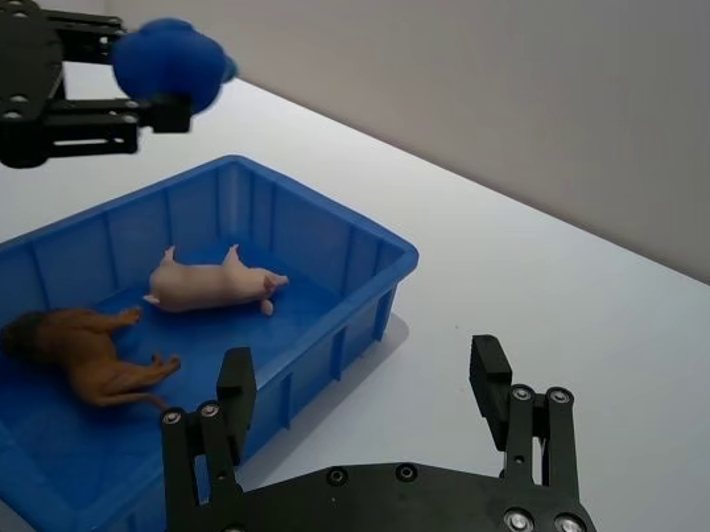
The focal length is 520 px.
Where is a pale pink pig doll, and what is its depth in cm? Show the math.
Position in the image: (181, 288)
Edges: (151, 277), (288, 280)
Apparent span = √((288 − 151)² + (280 − 277)²) = 137 px
Real span ≈ 9.4 cm
Depth = focal length × real span / apparent span = 520 × 9.4 / 137 = 35.7 cm
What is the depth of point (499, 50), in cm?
52.5
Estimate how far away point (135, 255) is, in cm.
36.4
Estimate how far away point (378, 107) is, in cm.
63.9
